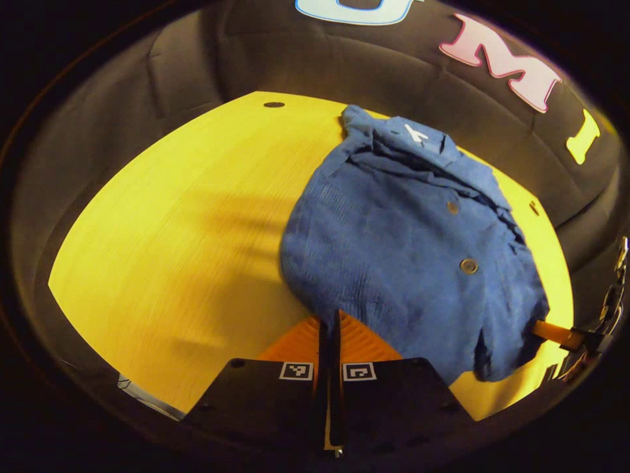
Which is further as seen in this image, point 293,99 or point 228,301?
point 293,99

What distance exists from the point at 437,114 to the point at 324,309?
61.5 centimetres

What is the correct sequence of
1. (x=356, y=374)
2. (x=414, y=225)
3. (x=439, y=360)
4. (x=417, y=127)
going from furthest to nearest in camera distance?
1. (x=417, y=127)
2. (x=414, y=225)
3. (x=439, y=360)
4. (x=356, y=374)

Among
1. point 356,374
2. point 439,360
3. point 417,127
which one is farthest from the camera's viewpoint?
point 417,127

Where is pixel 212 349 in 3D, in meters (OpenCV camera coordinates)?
(-0.082, 0.098, 0.127)

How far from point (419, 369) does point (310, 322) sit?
0.078 m

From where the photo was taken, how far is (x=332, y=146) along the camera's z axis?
31.1 cm

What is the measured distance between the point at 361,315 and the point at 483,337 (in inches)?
5.55

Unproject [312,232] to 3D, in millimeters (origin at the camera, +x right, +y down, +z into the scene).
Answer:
(-2, -4, 196)

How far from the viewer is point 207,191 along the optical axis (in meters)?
0.222

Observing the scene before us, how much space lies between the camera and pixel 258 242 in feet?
0.627

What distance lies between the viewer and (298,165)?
0.268m

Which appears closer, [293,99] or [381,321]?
[381,321]

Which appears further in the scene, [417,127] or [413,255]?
[417,127]

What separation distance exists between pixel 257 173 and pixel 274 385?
0.821ft

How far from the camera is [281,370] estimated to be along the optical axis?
0.071 metres

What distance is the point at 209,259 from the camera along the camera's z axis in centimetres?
17.3

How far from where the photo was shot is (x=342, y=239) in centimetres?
19.6

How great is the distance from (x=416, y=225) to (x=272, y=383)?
8.88 inches

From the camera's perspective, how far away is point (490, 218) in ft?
0.835

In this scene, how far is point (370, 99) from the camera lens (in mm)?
449

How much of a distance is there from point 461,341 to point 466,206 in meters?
0.227

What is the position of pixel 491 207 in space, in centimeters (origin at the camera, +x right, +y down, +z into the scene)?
(30.8, -6.0, 26.8)
